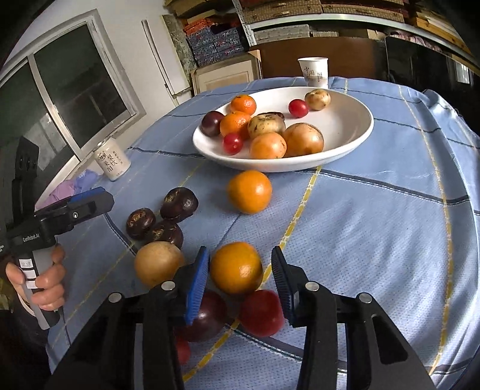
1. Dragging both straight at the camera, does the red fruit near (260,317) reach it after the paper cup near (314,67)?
no
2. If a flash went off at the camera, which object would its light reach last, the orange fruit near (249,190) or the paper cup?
the paper cup
